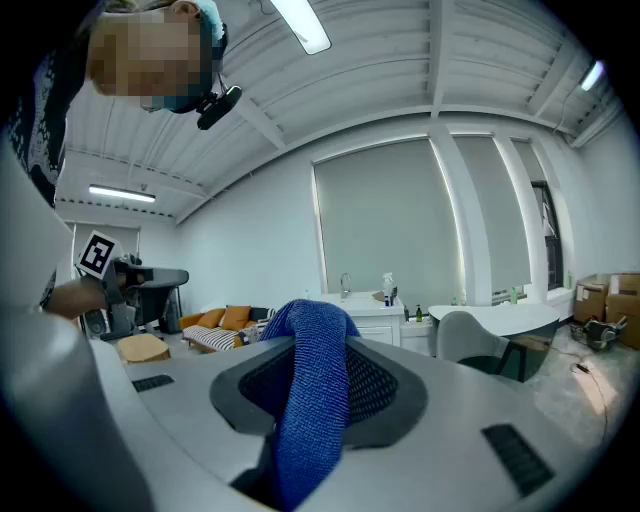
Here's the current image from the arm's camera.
Is the surface at (x=188, y=342) located more distant from the camera compared to the surface at (x=197, y=322)?
no
For this image, determine the depth of the surface at (x=302, y=189).
about 5.6 ft
Next: the surface at (x=261, y=292) or the surface at (x=215, y=255), which is closer to the camera?
the surface at (x=261, y=292)
